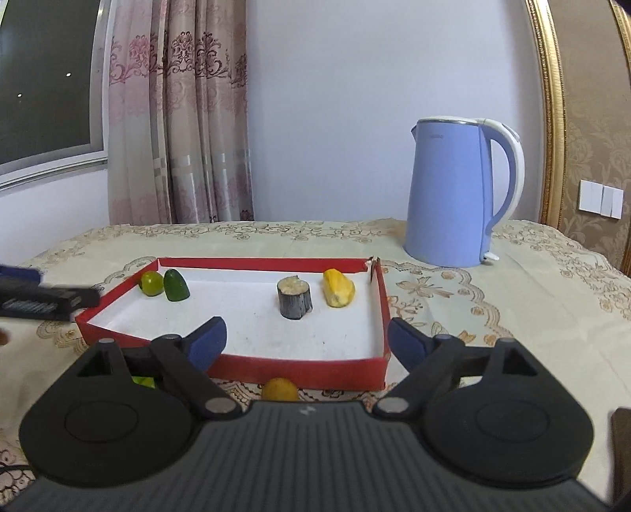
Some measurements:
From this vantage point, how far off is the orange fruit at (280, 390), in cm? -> 19.2cm
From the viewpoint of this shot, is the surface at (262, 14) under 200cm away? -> yes
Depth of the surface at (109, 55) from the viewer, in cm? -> 79.4cm
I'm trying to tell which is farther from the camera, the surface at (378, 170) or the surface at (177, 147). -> the surface at (378, 170)
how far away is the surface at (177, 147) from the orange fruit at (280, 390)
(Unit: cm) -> 101.6cm
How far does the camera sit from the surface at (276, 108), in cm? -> 127.6cm
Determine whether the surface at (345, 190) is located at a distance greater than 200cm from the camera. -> no
